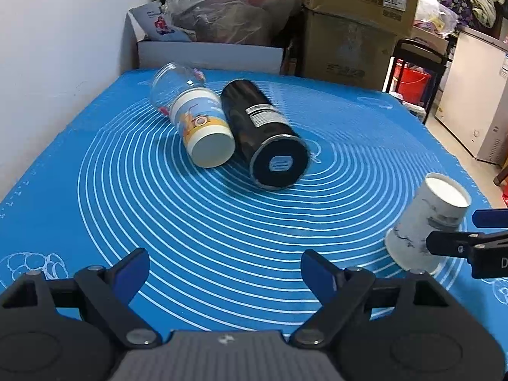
Q1. What would you say the width of the black can is? Reply in plain English.
A1. Maybe 63 mm.

Q2. How far apart are the white paper cup seen at (439,205) and the plastic bag seen at (230,3) in real space, point to point? Reply in plain English.
A2. approx 667 mm

Q3. Range to the black can? Reply in plain English.
A3. 286 mm.

